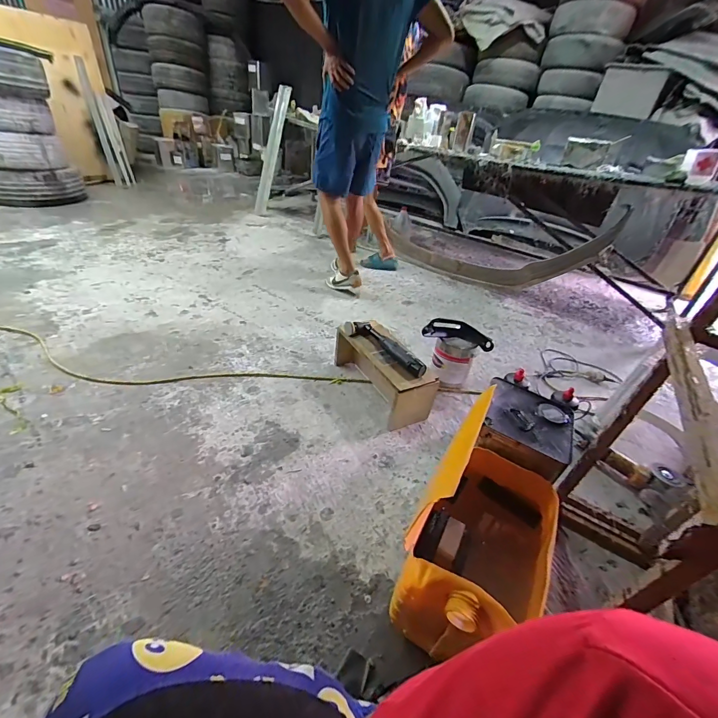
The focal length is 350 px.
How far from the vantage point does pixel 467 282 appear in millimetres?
2556

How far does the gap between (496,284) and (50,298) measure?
2606 millimetres

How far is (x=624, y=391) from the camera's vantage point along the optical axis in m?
1.483

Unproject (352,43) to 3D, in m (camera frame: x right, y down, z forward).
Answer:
(-0.031, -1.446, 1.606)

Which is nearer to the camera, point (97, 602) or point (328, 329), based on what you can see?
point (97, 602)

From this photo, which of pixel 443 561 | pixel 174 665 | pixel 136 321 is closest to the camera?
pixel 174 665

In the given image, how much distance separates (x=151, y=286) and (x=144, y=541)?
5.014ft

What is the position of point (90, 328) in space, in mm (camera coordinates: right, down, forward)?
(-1218, -137, 1592)

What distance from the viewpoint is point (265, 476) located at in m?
1.049

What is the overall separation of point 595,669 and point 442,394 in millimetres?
1342

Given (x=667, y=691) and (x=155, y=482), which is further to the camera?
(x=155, y=482)

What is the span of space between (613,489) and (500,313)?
125.6cm

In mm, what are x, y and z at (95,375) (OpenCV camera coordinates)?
(-1011, 62, 1346)

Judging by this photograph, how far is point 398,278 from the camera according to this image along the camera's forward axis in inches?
98.32

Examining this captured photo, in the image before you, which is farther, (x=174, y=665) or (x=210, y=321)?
(x=210, y=321)

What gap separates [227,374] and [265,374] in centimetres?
15.1

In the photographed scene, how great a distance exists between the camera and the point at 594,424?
4.494 ft

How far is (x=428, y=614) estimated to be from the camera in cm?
65.0

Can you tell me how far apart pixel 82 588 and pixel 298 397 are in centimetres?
77.8

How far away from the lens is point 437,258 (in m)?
2.657

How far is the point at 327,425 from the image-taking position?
48.74 inches

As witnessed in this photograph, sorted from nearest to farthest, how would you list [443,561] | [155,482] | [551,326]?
[443,561] → [155,482] → [551,326]

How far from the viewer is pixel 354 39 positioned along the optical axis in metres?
1.595
